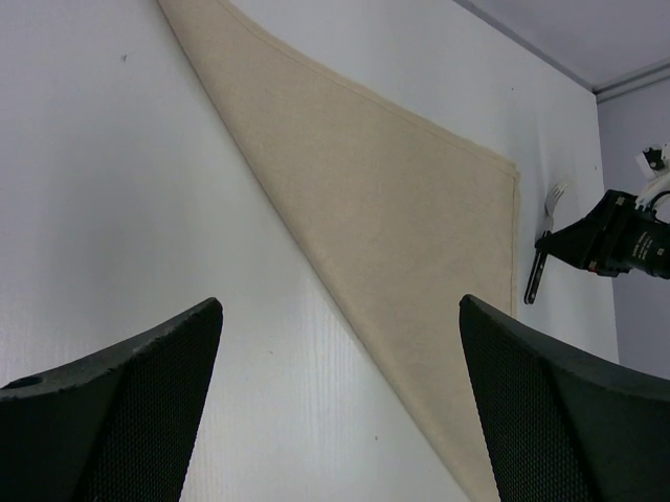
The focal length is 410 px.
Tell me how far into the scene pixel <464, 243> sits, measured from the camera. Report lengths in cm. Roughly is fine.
Approx. 47 centimetres.

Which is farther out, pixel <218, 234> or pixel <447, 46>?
Pixel <447, 46>.

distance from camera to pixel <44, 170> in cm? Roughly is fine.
Approx. 24 centimetres.

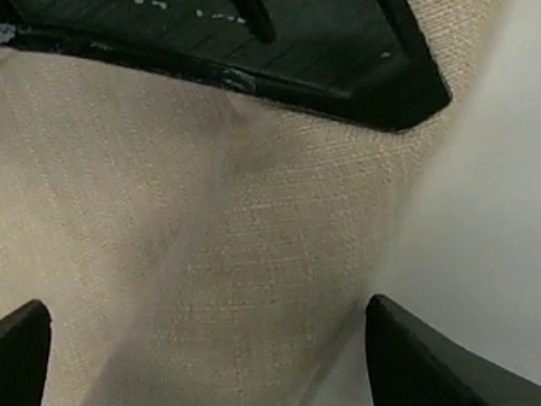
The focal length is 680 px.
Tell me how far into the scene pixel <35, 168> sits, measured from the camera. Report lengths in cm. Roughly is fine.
Approx. 20 centimetres.

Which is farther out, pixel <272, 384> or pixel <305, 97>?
Pixel <272, 384>.

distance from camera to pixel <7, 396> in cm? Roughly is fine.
Approx. 11 centimetres.

